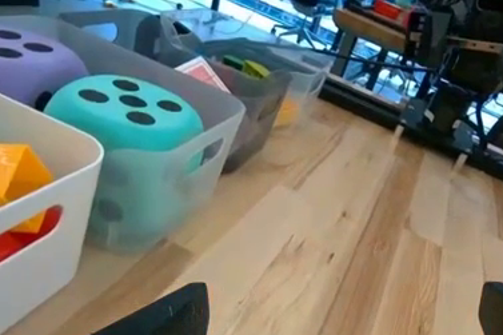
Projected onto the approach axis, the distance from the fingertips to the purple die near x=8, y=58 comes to 186 mm.
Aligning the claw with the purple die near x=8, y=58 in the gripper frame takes 198 mm left and 64 mm up.
